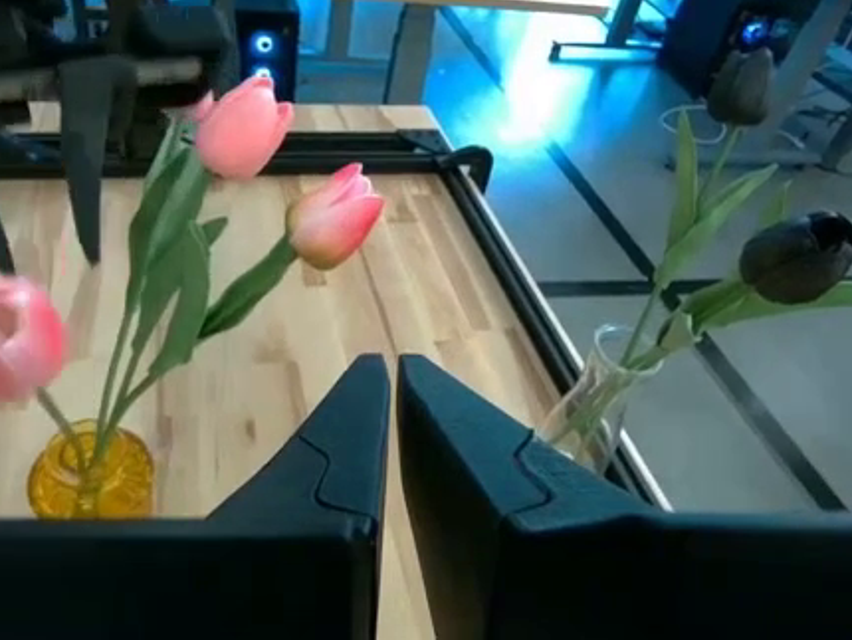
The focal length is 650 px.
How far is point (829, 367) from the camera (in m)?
1.876
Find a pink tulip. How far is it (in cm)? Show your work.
Pixel: (331, 216)
Edge pixels: (315, 190), (358, 247)
Size in pixels = sqrt((358 - 315)^2 + (247 - 190)^2) = 71 px
Actual size: about 3.3 cm
Depth = focal length * actual size / size in pixels = 650 * 3.3 / 71 = 30.2 cm
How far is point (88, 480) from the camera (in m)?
0.367
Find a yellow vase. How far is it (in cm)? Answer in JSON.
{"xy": [111, 494], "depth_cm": 38.2}
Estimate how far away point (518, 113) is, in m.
2.929
